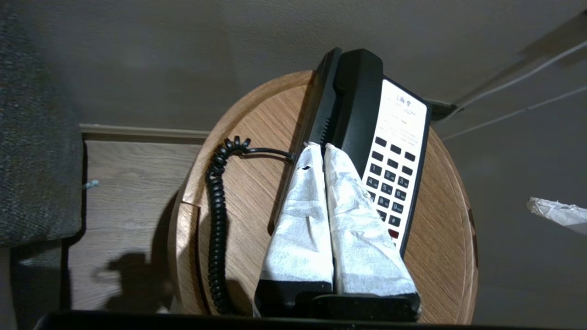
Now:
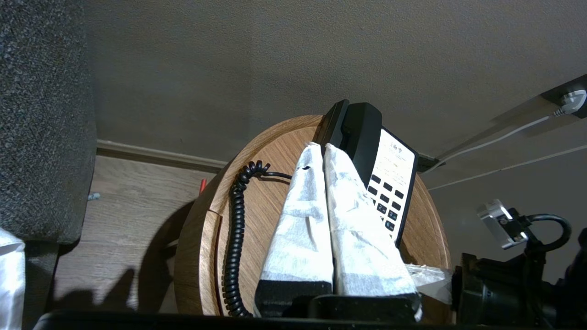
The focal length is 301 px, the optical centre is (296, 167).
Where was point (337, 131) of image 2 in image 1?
[329, 89]
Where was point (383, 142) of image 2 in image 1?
[386, 96]
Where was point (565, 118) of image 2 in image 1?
out of view
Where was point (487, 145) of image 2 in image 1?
[512, 83]
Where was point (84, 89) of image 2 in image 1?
[30, 71]
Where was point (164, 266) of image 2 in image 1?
hidden
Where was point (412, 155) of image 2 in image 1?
[424, 107]
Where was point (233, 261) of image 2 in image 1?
[215, 258]
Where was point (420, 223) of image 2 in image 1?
[437, 184]
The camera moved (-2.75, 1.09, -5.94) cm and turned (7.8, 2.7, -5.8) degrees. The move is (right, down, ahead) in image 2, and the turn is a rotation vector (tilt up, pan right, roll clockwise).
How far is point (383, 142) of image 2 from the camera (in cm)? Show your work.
Same point in image 1: (386, 96)
Lens distortion: small
Corrected for the turn = (386, 96) rotated by (-7.8, -2.7, 5.8) degrees = (374, 147)
Disparity in x = 374 - 383 = -9 px, too small to triangulate
Depth ≈ 41.5 cm
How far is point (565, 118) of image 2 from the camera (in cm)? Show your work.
Same point in image 1: out of view, so can't triangulate
Depth ≈ 66.6 cm
